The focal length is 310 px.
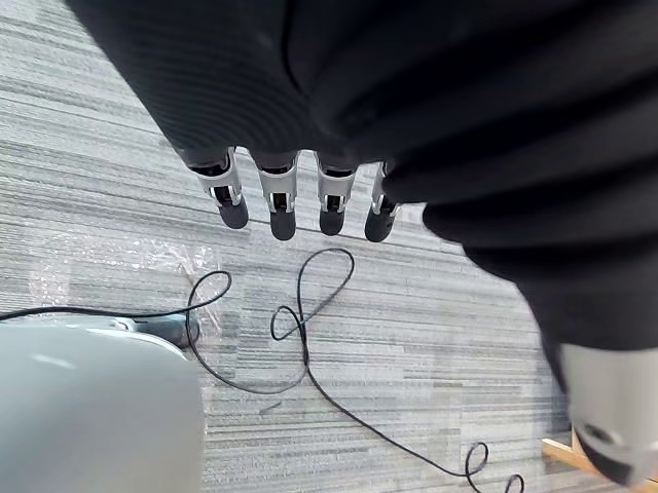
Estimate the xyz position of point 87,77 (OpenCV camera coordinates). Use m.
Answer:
(-0.448, -0.320, 0.555)

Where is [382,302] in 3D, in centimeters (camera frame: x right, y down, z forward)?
(10.8, 11.1, 73.3)

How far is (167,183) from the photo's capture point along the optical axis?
59.2 cm

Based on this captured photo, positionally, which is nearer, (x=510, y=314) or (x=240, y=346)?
(x=240, y=346)

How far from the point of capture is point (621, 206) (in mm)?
45

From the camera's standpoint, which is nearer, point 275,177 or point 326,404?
point 275,177

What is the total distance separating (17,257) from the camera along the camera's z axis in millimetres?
507

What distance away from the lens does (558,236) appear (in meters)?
0.05

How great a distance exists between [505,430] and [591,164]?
1046 millimetres

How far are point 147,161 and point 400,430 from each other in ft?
2.60

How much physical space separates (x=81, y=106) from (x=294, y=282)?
501 millimetres

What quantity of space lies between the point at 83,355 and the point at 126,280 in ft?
1.03

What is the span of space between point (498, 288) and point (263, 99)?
935mm

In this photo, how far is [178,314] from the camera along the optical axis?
1.899 feet

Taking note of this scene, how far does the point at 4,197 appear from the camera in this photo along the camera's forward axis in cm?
50.5

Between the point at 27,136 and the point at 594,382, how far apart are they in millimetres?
773

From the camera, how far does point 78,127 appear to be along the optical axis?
550 millimetres

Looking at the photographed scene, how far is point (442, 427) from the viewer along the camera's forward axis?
77.9 centimetres

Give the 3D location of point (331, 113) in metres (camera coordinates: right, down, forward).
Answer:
(-0.001, -0.028, 0.062)

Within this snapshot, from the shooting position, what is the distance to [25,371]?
0.25 metres

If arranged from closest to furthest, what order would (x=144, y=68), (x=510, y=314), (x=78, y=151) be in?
(x=144, y=68), (x=78, y=151), (x=510, y=314)

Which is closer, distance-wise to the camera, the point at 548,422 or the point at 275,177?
the point at 275,177

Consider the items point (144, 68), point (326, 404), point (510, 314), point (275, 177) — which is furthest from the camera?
point (510, 314)
